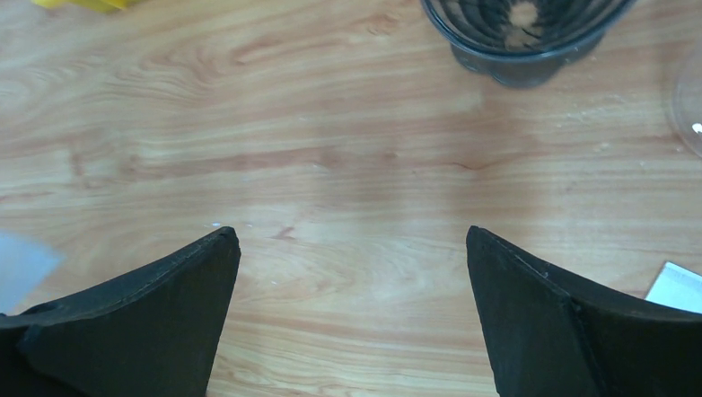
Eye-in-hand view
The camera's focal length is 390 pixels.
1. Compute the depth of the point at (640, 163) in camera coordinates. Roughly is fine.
around 23cm
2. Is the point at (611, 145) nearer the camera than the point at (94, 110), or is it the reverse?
the point at (611, 145)
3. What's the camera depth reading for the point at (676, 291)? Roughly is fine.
around 22cm
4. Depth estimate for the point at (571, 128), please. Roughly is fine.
around 24cm
